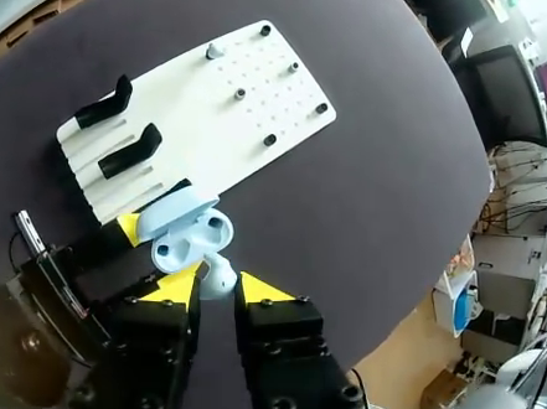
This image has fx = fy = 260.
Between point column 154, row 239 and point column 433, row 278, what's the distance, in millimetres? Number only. 448
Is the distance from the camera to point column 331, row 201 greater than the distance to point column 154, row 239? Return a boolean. true
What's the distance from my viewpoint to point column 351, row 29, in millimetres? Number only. 333
